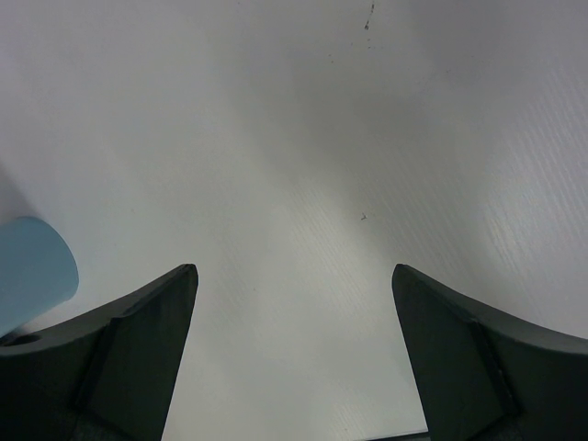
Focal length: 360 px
Let me know whether the spot at x=412, y=269 is farther from the camera than 10 inches. True or false?
Answer:
false
Say which is nearer to the lens: the spot at x=567, y=41 or the spot at x=32, y=271.
Answer:
Looks like the spot at x=567, y=41.
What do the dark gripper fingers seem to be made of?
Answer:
Black plastic or rubber
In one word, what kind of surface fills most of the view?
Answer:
Tabletop
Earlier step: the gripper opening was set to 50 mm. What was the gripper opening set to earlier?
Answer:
50 mm
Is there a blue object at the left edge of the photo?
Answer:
Yes, a rounded blue object is partly in view at the left edge.
